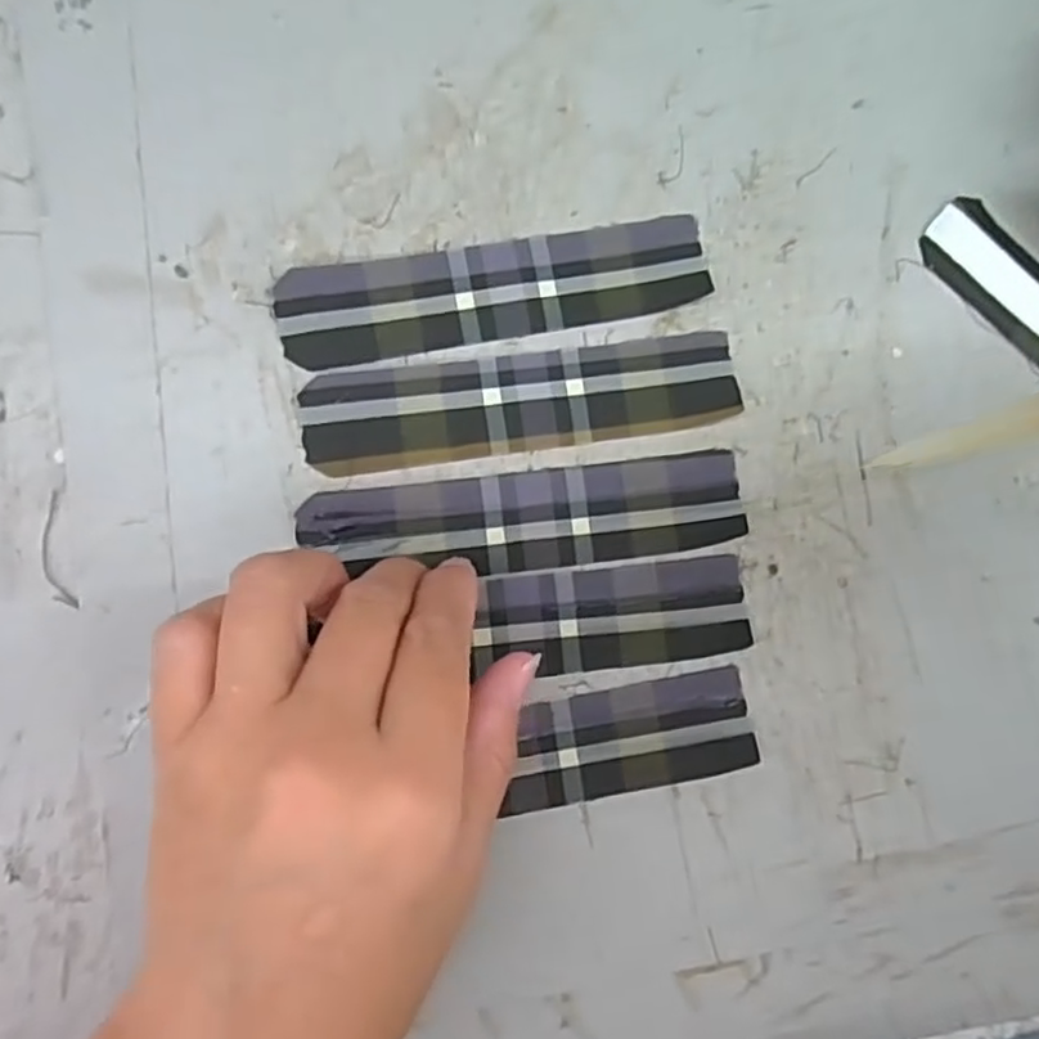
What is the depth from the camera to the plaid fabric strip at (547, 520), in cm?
27.0
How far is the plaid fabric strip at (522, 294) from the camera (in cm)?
27.6
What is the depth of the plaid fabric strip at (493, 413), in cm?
27.4
